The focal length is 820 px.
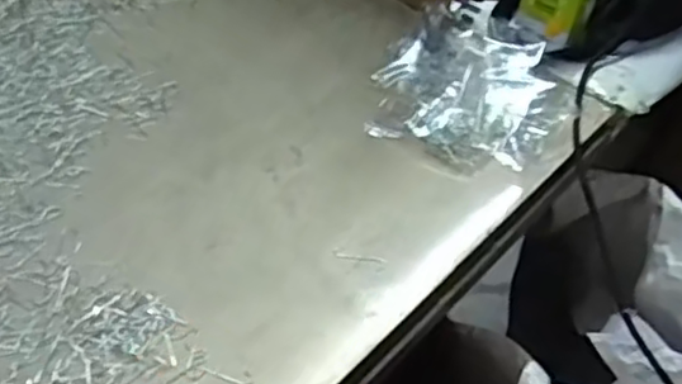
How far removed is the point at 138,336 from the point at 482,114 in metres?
0.311

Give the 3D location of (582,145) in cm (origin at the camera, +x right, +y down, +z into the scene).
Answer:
(19.3, -3.8, 65.1)

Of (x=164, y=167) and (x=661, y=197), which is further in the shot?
(x=661, y=197)

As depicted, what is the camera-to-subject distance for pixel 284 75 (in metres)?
0.678

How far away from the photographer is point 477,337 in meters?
0.678

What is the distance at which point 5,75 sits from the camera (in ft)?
2.138

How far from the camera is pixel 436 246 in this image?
0.563 metres

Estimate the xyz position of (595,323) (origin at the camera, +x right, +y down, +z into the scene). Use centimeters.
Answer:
(23.2, 12.0, 73.9)

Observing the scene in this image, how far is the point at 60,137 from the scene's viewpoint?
605mm

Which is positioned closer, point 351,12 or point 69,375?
point 69,375

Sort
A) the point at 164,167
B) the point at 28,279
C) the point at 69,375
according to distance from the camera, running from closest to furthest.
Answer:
the point at 69,375, the point at 28,279, the point at 164,167

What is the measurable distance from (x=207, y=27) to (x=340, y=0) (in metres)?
0.137

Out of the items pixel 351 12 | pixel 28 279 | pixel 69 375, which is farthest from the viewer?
pixel 351 12

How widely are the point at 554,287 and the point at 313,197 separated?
1.446 feet

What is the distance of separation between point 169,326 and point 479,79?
321mm

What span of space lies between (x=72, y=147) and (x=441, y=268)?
0.277 m

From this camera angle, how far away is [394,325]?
506mm

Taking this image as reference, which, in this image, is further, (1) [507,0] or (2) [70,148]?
(1) [507,0]

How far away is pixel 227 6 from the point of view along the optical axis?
2.447 ft

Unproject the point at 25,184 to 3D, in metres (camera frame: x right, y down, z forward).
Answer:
(-0.214, -0.005, 0.568)

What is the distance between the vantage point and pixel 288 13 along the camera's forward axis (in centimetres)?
75.0

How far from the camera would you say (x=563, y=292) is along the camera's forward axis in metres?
0.918

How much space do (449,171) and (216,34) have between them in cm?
23.7
